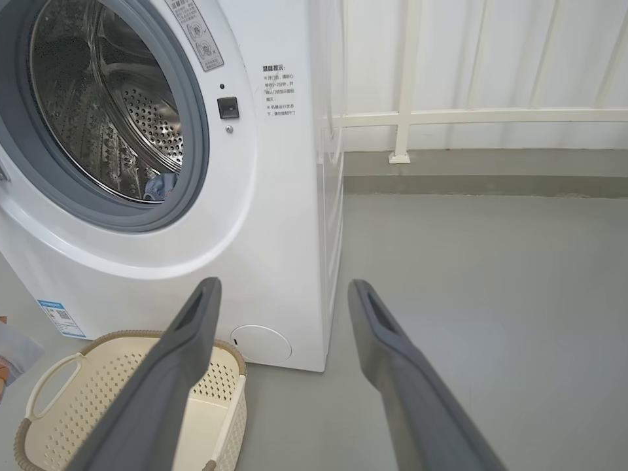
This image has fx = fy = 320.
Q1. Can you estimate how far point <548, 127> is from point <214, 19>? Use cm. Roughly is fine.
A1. 125

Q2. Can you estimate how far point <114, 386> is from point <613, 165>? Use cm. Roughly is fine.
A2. 146

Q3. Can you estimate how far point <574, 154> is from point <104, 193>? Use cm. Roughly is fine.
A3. 141

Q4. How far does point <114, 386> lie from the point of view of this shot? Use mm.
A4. 489

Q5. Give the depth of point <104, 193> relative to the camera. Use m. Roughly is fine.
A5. 0.49

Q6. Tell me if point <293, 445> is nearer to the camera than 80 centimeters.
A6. yes

